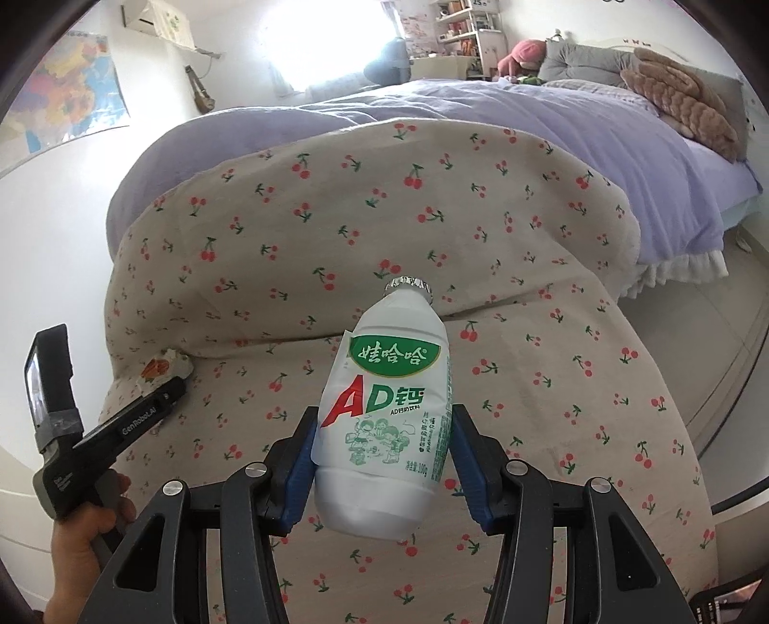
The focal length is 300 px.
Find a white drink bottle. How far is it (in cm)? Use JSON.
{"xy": [387, 423], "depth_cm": 9.8}
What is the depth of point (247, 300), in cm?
20.3
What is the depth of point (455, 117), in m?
0.21
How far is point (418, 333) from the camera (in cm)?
12.0
